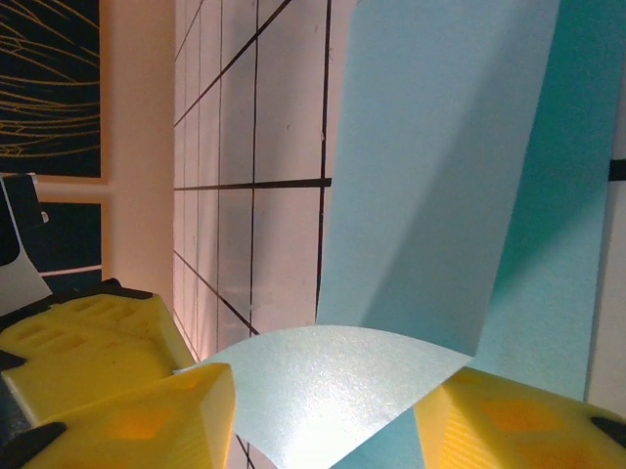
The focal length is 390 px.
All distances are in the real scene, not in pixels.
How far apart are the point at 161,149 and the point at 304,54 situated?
54.8 centimetres

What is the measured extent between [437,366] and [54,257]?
27.58 inches

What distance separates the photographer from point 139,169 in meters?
0.660

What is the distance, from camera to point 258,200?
0.255 m

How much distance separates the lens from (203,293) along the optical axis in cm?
42.2

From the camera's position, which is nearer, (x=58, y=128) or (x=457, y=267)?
(x=457, y=267)

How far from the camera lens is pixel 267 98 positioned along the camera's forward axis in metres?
0.240

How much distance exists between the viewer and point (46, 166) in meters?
0.607

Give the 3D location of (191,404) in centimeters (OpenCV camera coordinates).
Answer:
(-2.2, 3.0, 7.1)

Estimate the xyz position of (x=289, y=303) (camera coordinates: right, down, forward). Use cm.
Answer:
(-1.3, 3.6, 21.3)

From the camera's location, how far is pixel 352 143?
15.3cm

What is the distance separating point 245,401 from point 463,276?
7.2 centimetres

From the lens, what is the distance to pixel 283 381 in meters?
0.103

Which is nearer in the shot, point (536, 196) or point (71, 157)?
point (536, 196)

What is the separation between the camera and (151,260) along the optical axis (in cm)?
68.1

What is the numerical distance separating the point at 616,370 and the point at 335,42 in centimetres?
15.1

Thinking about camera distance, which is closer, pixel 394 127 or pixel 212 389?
pixel 212 389

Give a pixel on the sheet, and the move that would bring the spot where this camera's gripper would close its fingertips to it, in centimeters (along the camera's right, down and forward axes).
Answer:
(430, 176), offset (3.3, -5.3, 2.2)
